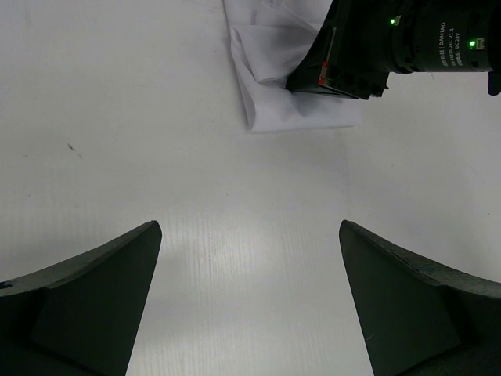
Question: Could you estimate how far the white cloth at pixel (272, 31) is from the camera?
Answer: The depth is 362 millimetres.

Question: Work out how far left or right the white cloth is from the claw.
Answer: For the white cloth: 35 millimetres to the right.

